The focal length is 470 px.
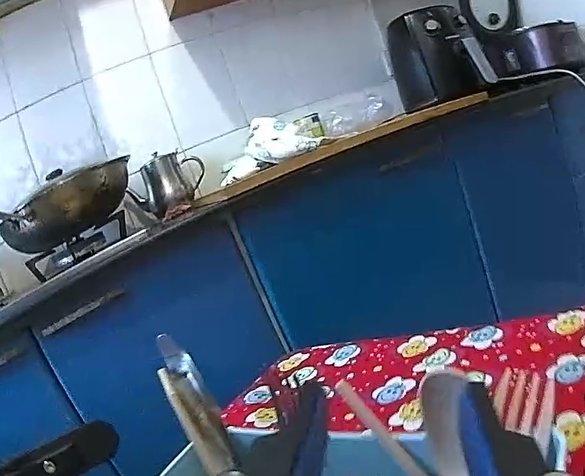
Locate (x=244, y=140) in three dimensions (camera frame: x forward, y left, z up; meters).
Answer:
(1.297, 0.139, 0.270)

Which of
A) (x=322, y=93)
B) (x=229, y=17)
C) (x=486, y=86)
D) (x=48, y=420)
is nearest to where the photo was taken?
(x=48, y=420)

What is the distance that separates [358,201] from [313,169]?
0.363 ft

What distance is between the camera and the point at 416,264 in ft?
2.962

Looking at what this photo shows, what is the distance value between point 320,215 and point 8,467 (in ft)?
2.343

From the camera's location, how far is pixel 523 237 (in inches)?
39.90

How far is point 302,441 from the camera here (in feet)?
0.298

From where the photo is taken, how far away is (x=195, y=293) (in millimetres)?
758

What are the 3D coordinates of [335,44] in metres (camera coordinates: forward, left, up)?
(1.377, -0.113, 0.604)

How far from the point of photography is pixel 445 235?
3.045 feet

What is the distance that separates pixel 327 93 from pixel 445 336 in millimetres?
1067

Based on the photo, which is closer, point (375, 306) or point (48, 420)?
point (48, 420)

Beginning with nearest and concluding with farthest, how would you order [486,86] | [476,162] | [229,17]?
[476,162], [486,86], [229,17]

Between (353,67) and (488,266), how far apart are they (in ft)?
2.552

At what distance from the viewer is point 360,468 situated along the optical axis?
199mm

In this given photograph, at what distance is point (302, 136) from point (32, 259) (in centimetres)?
62.5

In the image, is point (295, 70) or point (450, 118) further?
point (295, 70)

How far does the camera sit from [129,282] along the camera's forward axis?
72.0 cm

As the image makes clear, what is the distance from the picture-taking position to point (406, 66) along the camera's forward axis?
4.026 feet

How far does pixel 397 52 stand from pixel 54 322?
1.088 meters

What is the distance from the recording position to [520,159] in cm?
100.5

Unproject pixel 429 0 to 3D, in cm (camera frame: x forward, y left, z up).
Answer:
(147.9, -44.5, 86.1)

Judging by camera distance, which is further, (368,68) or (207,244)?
(368,68)
